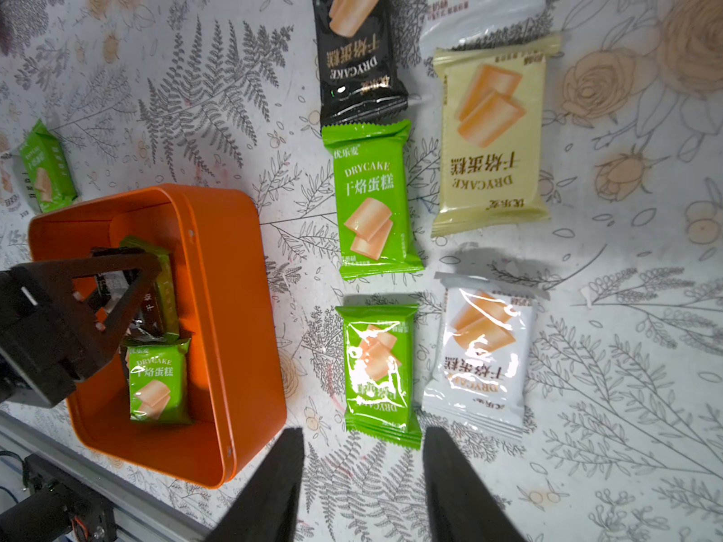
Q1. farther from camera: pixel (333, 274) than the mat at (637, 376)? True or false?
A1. true

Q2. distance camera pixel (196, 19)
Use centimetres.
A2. 21.4 centimetres

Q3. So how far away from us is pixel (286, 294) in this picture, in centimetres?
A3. 22.2 centimetres

